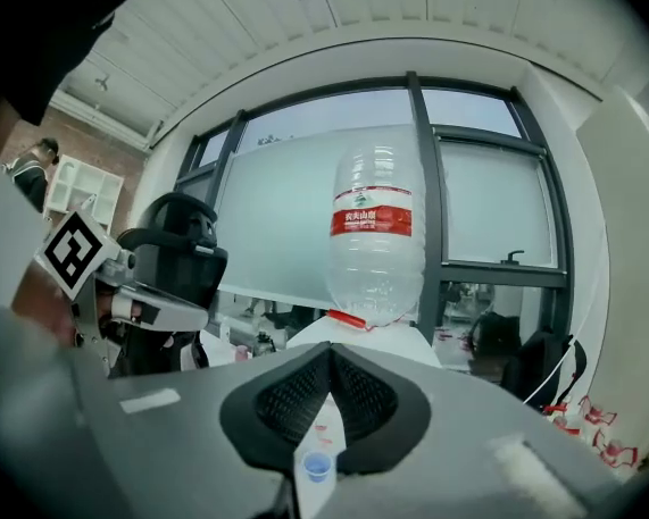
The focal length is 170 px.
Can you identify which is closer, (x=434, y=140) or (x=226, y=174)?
(x=434, y=140)

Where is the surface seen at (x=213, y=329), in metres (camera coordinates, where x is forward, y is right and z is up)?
(1.180, -0.888, -0.553)

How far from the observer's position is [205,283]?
23.79 inches

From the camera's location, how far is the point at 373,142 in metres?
0.347

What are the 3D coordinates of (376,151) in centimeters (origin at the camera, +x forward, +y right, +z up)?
(33.7, 11.4, 24.1)

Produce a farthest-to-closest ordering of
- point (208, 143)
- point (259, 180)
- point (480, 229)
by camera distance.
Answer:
point (208, 143) → point (259, 180) → point (480, 229)

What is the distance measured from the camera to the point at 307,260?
1.002 m

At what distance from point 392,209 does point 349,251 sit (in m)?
0.118

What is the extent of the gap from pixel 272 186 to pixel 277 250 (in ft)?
1.553

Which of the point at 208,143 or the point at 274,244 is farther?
the point at 208,143

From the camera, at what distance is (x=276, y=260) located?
1.077 m

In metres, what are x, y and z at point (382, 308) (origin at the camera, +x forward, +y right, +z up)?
(0.317, 0.113, -0.096)

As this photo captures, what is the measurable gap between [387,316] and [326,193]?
85.8cm

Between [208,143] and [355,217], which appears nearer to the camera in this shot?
[355,217]

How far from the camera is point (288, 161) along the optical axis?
113.9 centimetres

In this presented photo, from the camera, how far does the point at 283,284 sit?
1.044m

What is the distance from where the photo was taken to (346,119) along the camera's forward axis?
103.4 centimetres

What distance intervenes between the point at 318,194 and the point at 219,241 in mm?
899

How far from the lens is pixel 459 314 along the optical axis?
78.8 centimetres

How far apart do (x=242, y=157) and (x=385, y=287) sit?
1.649m

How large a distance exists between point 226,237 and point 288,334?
0.879 metres

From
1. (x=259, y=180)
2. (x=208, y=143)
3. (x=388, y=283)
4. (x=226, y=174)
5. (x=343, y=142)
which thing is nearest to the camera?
(x=388, y=283)

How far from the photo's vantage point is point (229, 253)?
1.240 metres
